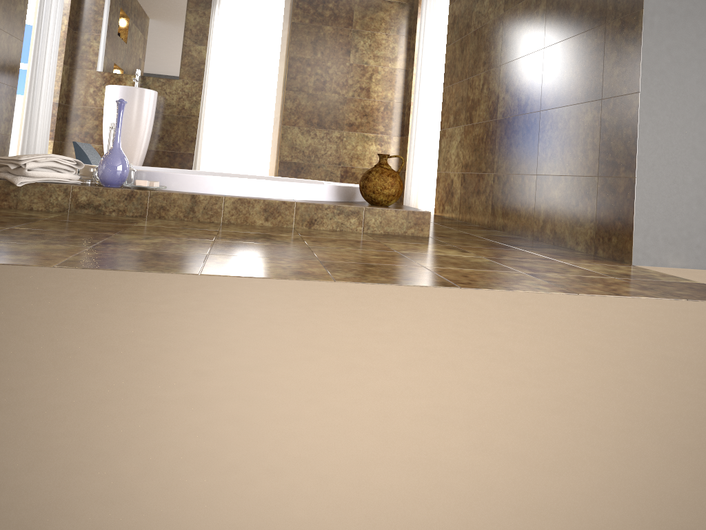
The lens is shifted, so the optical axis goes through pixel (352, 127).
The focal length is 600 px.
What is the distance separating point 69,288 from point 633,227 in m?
2.13

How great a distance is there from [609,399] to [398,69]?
18.3 feet

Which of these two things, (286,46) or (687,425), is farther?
(286,46)

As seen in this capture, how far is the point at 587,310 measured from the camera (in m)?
1.40

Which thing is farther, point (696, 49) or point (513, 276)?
point (696, 49)

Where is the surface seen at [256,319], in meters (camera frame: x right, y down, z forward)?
(-0.17, 0.34, 1.06)

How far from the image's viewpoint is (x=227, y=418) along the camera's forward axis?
639 mm

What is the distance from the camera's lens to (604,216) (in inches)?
104

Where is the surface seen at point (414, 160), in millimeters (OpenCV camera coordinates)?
(570, 304, 5565)

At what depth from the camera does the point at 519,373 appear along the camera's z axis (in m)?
0.88

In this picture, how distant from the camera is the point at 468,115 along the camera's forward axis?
443 centimetres

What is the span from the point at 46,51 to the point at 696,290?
15.9 feet

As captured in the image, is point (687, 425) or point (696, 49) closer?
point (687, 425)

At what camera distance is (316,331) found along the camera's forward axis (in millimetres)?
1017

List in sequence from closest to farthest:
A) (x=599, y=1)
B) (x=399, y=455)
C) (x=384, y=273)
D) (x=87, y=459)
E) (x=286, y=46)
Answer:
(x=87, y=459)
(x=399, y=455)
(x=384, y=273)
(x=599, y=1)
(x=286, y=46)

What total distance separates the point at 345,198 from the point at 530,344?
2.24m

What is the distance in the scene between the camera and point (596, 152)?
2755 millimetres

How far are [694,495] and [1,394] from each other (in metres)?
0.71

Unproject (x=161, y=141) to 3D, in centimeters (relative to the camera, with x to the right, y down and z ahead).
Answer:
(-187, 14, 582)

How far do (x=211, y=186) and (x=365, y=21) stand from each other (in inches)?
147

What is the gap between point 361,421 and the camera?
66 centimetres

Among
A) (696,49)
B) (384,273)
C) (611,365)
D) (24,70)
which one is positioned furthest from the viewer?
(24,70)

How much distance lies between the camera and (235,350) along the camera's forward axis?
874mm
